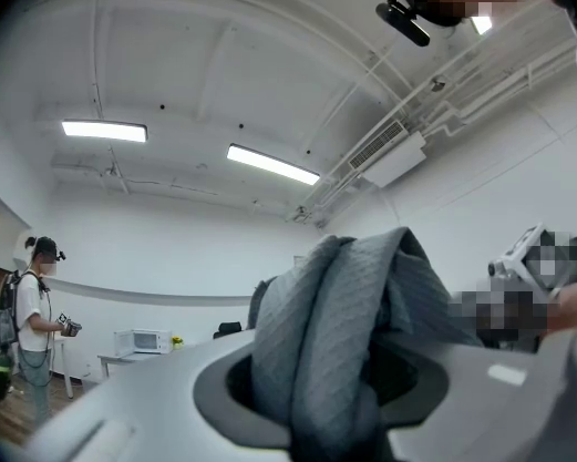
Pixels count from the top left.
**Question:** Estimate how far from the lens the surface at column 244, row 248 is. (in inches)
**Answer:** 114.6in

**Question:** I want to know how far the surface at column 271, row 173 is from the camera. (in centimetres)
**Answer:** 278.1cm

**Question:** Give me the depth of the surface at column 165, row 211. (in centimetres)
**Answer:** 253.6cm

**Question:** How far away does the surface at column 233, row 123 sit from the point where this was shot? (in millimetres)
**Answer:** 1997mm

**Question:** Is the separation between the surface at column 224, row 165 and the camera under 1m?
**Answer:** no

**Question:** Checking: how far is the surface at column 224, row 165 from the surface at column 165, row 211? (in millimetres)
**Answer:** 1230mm

